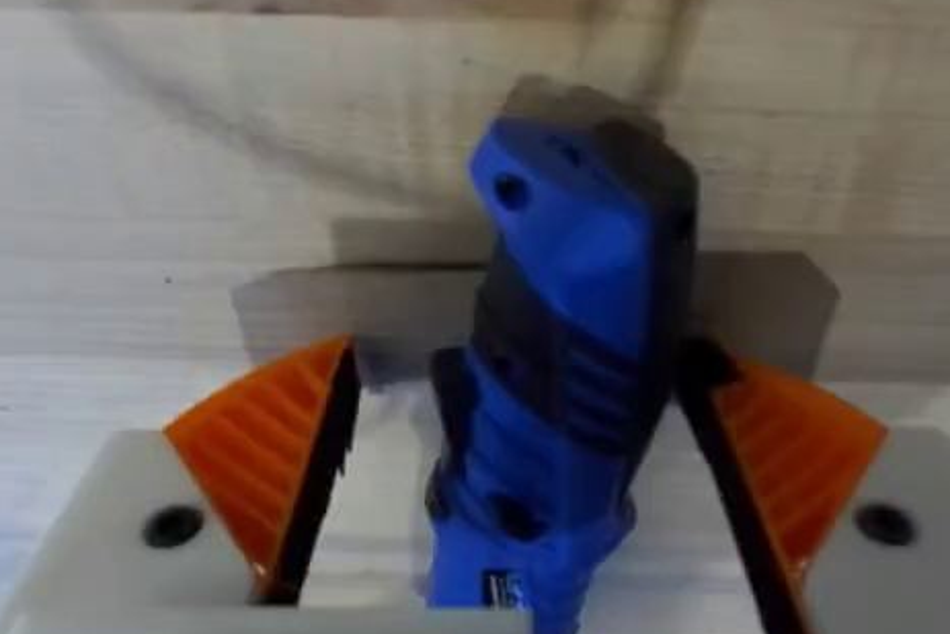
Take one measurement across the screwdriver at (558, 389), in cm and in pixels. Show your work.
True size: about 5.5 cm
Opposite edges: (432, 364), (663, 410)
Size in pixels = sqrt((663 - 432)^2 + (410 - 364)^2) = 236 px
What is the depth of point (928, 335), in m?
0.190
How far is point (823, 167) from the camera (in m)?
0.162
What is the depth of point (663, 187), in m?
0.164
